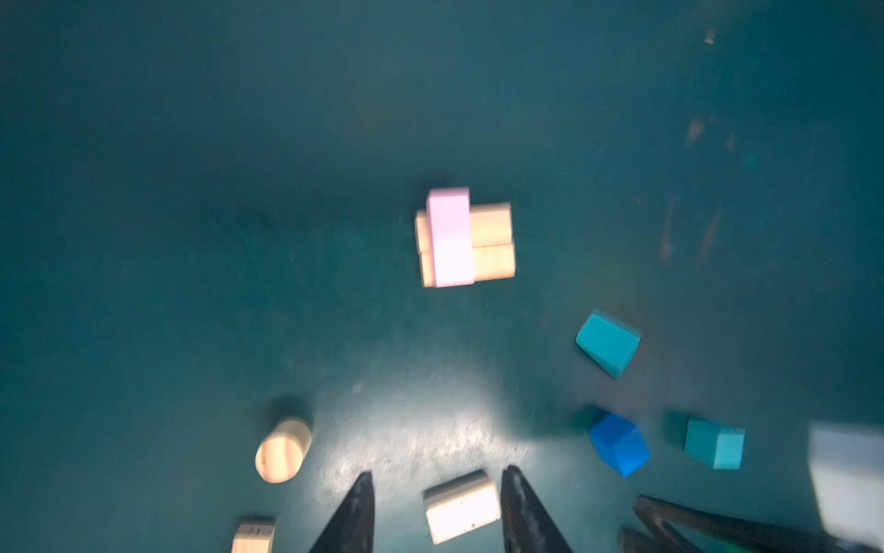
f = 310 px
Horizontal centring requires the tan cylinder seen at (283, 448) to move toward the right.
Considering only the image's vertical axis, the way the pink bar seen at (446, 200) lies from the tan cylinder seen at (283, 448) is up.
Compared with the pink bar seen at (446, 200), the tan cylinder seen at (283, 448) sits to the left in the photo.
